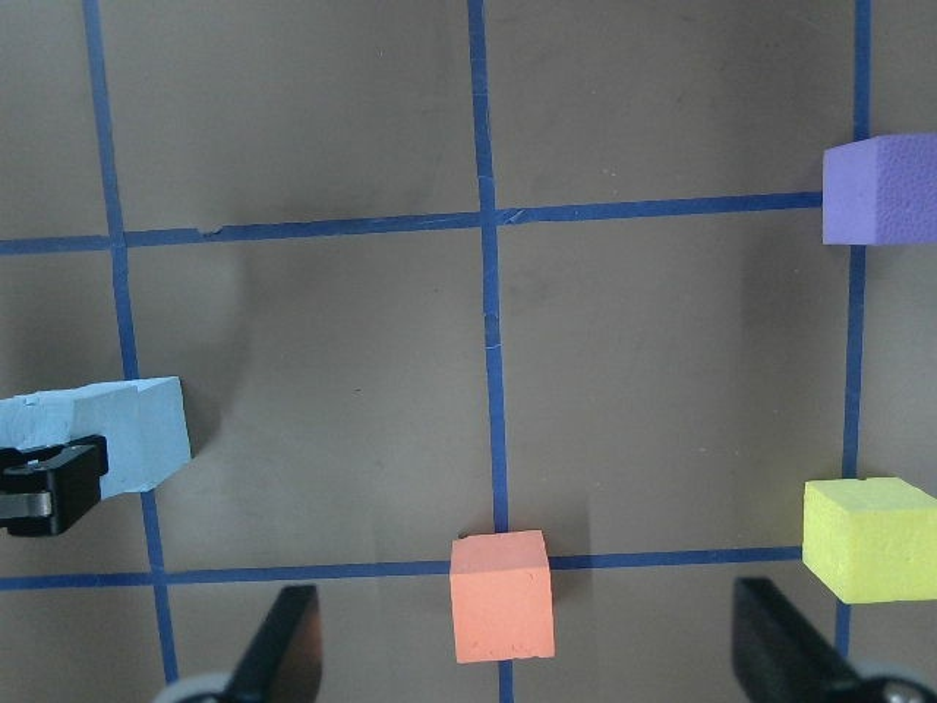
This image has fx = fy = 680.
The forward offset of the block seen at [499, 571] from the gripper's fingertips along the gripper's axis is 24 cm.
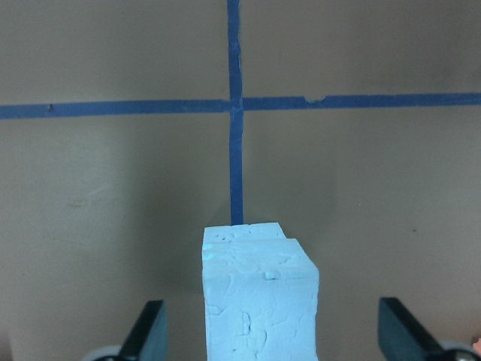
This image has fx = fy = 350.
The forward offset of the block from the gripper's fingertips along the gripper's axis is 5 cm.
